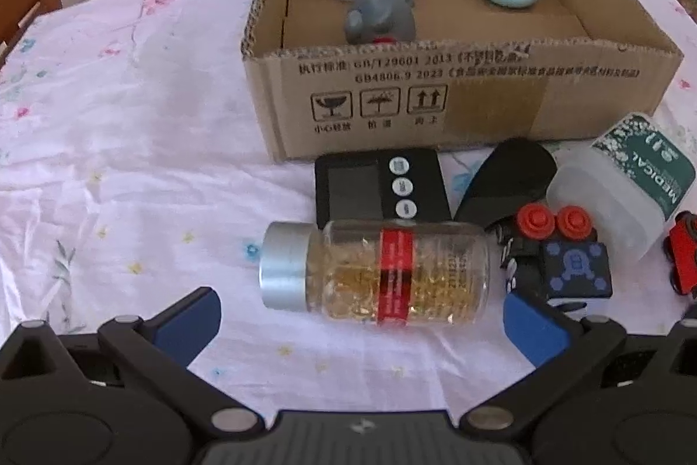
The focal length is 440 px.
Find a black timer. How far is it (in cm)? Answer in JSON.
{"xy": [381, 187], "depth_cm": 22.8}
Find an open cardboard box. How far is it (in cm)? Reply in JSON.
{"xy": [484, 76], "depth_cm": 20.6}
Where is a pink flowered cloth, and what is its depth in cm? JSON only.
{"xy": [104, 146], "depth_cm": 25.1}
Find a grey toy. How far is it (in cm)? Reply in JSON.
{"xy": [381, 9], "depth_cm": 22.6}
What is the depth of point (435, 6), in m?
0.324
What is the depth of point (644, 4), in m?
0.384
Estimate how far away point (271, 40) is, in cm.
24.1
